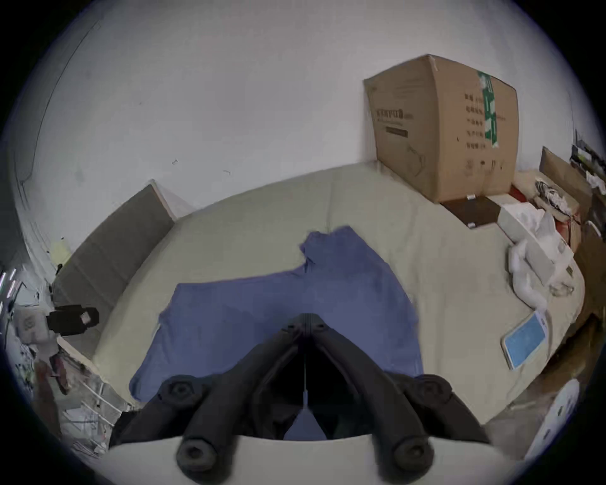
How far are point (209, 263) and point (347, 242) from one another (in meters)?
0.46

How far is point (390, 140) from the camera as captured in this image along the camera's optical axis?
0.71 m

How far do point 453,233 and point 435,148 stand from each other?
273mm

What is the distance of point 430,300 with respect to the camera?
0.28m

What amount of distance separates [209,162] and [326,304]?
1084 mm

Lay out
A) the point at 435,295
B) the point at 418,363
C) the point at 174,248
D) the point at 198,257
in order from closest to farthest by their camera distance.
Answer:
the point at 418,363 < the point at 435,295 < the point at 198,257 < the point at 174,248

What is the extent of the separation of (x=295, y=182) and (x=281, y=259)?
0.59m

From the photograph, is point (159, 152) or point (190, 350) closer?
point (190, 350)

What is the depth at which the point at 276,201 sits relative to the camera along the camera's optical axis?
2.654 ft

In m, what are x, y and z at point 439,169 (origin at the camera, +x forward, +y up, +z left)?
(0.439, 0.239, -0.441)

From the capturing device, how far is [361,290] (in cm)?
35.2

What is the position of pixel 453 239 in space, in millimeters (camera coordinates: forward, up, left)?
(371, 10, -405)

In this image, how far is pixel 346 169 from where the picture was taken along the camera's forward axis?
93.9cm

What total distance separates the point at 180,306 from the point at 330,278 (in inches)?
17.74

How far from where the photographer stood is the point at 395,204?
1.817ft

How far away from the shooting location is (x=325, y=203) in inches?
26.49

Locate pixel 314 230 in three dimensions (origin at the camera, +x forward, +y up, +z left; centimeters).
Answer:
(55.1, 3.7, -3.6)

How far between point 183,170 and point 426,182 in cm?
135.5

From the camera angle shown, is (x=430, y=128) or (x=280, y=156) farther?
(x=280, y=156)

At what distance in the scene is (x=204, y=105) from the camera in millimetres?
727

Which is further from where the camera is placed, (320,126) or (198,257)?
(320,126)

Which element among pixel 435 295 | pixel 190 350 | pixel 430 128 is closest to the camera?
pixel 435 295

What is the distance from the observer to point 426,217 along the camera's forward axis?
0.47 m
